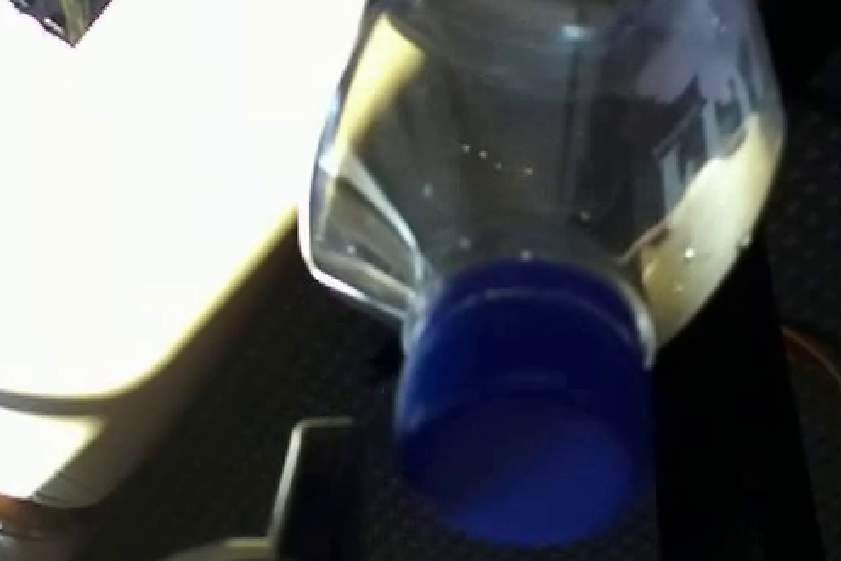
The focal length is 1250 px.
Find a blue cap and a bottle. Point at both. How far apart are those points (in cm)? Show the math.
Blue cap: at (522, 388), depth: about 14.0 cm
Bottle: at (553, 141), depth: about 17.9 cm
Gap across the image: about 3.5 cm
Depth gap = 17.9 - 14.0 = 3.9 cm
Total distance = sqrt(gap across the image^2 + depth gap^2) = sqrt(3.5^2 + 3.9^2) = 5.2 cm
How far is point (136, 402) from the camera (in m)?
0.75
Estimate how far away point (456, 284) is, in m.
0.16
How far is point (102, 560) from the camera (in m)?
1.56
